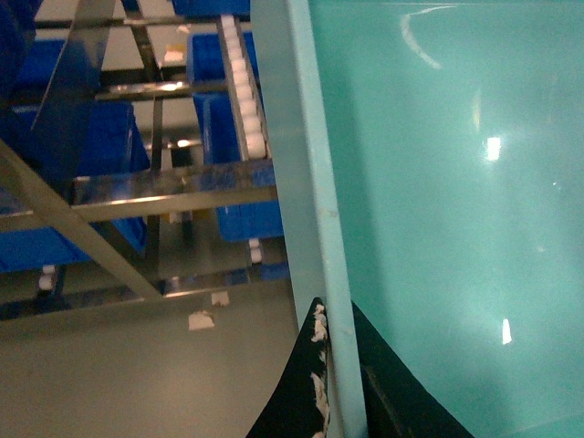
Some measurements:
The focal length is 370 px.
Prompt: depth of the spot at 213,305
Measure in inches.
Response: Around 37.8 inches.

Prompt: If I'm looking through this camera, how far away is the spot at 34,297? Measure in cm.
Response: Maybe 73.2 centimetres.

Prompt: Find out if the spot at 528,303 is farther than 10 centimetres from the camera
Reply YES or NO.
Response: YES

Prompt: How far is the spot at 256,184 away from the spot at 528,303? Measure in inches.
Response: Straight line: 11.6 inches.

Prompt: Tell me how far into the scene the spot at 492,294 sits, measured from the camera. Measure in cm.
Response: Roughly 17.8 centimetres.

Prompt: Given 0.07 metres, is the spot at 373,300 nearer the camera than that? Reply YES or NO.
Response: NO

